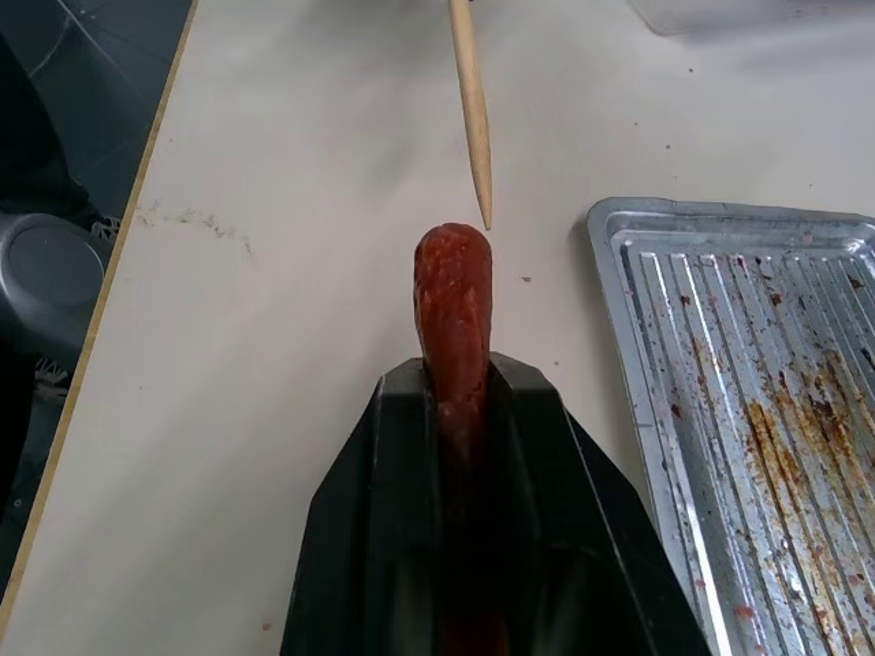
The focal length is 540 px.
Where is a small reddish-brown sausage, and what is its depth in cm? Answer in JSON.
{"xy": [454, 256], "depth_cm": 8.4}
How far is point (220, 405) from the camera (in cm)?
17.0
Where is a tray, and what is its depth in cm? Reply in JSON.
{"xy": [743, 306], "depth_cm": 20.7}
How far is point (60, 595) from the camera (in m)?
0.14
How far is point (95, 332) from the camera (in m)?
0.18
